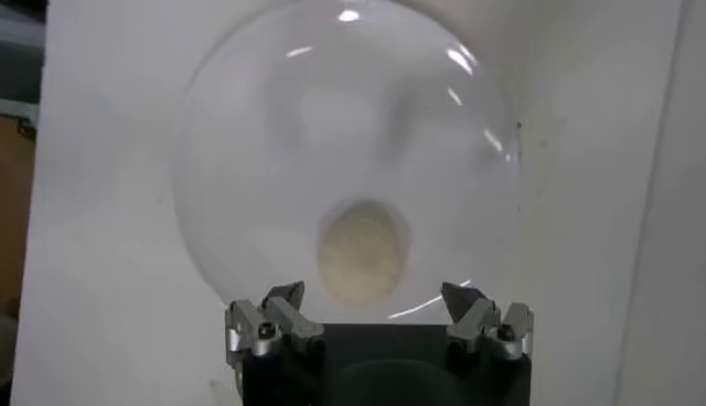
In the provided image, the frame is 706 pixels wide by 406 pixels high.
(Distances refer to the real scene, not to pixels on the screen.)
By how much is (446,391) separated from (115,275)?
0.335 metres

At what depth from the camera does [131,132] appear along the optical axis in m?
0.331

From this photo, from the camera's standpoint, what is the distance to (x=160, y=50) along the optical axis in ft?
1.078

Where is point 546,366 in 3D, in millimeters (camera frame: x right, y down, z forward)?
(201, 172, 381)

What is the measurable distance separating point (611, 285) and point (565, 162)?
141 millimetres

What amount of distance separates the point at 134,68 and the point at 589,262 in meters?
0.487

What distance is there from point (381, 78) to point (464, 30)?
9.7 centimetres

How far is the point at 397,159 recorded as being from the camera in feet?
1.141

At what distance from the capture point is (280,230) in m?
0.344

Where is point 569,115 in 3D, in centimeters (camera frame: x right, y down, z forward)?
(21.5, -9.0, 36.2)

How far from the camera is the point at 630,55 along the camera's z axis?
36.3 centimetres

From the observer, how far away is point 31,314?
333 mm

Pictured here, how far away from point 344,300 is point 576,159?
0.274m

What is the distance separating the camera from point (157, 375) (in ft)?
1.142

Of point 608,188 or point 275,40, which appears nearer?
point 275,40

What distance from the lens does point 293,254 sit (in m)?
0.346

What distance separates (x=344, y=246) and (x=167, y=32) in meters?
0.257

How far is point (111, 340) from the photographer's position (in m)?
0.341

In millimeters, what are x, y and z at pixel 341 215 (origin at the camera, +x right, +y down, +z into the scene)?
(-15, 11, 348)
